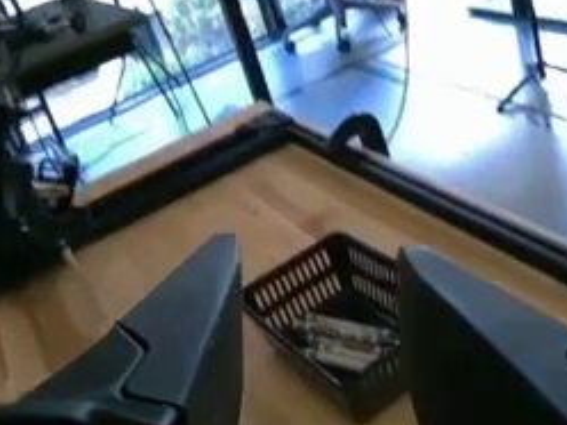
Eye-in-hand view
> Is pixel x=515, y=142 in front of pixel x=40, y=348, as seen from the camera? Yes or no?
no
> Using depth, how far is pixel x=40, y=348 from pixel x=460, y=5?
3.64 m
> Distance of pixel x=515, y=142 relative to pixel x=117, y=147?
1.77 m
> Estimate how far from the lens pixel x=474, y=334 is.
0.08 m
> How far back from the lens is pixel x=117, y=147?
3.39 m
> Depth reading at pixel x=446, y=28?
3.75 m
> How far away from the viewer does pixel x=186, y=71 sit?
3.71 m
